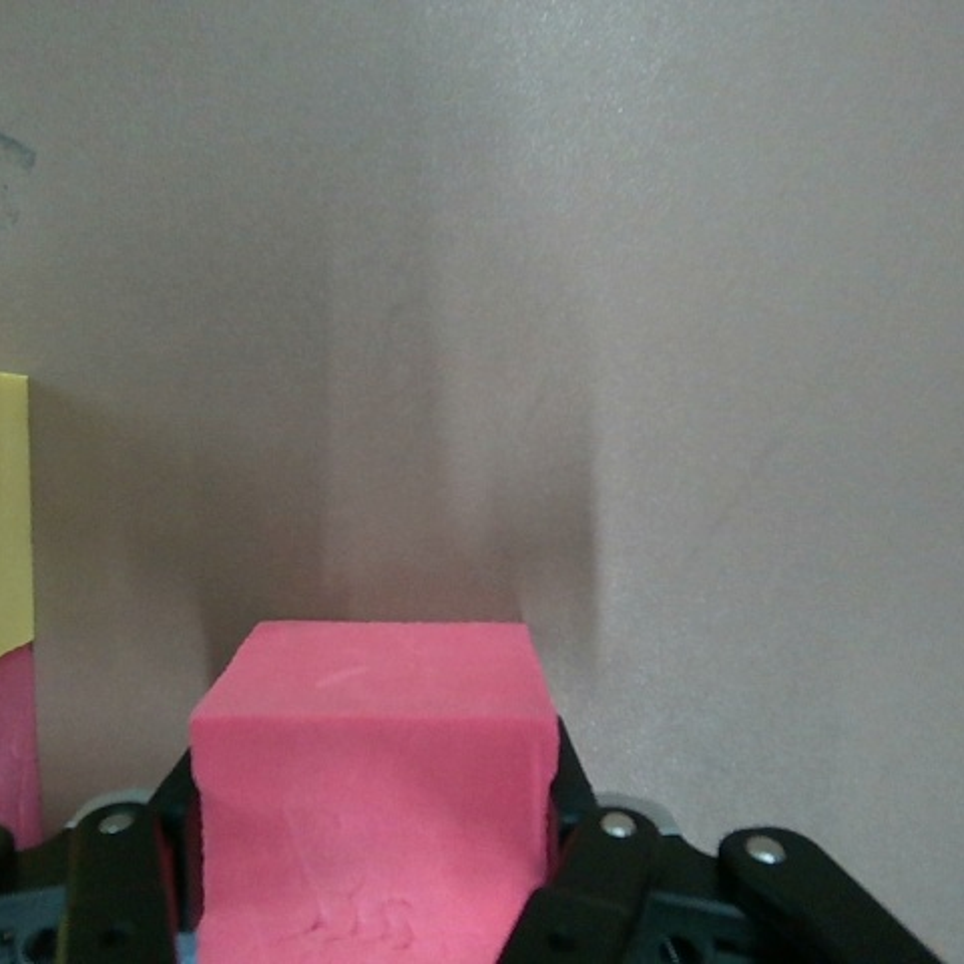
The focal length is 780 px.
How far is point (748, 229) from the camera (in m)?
0.171
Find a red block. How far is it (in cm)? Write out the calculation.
Position in the image: (374, 758)
Edge pixels: (201, 793), (547, 793)
Span in the image = 547 - 201 = 346 px
True span ≈ 5.5 cm
Distance from the camera = focal length × true span / span in the image = 780 × 5.5 / 346 = 12.4 cm
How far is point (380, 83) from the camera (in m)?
0.170
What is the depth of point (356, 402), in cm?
17.6
